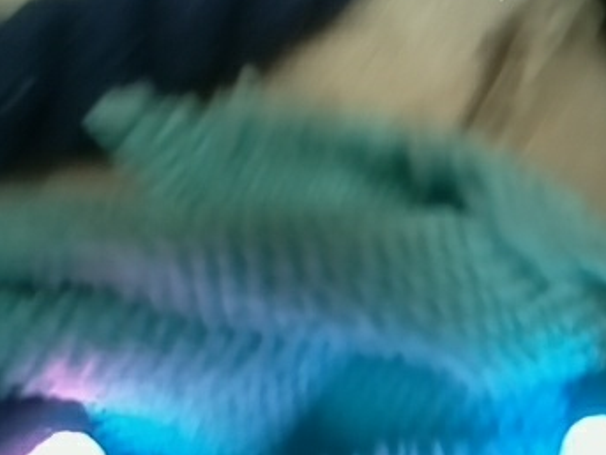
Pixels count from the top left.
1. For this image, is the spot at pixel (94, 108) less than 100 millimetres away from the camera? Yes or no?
Yes.
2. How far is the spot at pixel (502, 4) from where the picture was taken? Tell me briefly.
Its depth is about 72 millimetres.
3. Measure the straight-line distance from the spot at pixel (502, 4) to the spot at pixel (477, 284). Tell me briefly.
~36 millimetres
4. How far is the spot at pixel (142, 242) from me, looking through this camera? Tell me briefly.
Maybe 65 millimetres.
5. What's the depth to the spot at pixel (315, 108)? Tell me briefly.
71 millimetres.
